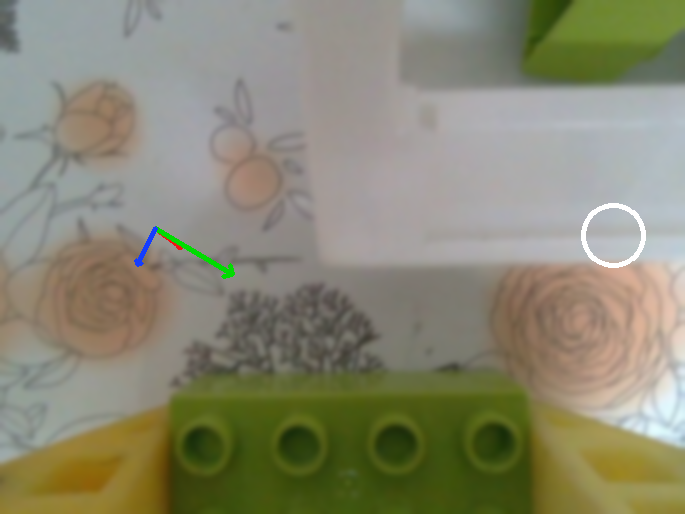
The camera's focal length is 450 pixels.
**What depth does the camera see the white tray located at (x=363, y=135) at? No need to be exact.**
50mm

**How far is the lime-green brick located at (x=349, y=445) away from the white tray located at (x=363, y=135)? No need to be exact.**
52mm

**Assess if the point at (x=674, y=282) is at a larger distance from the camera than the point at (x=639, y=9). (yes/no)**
Yes

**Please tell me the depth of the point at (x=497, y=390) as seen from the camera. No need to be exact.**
76mm

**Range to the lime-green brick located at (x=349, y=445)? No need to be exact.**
75mm

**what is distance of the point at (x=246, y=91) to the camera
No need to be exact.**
100mm

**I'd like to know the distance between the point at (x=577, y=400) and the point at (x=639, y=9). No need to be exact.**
74mm

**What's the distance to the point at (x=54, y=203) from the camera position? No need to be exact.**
100mm

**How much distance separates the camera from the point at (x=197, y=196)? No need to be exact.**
99mm

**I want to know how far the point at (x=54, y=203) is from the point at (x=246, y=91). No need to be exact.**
50mm

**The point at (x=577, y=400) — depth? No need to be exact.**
95mm

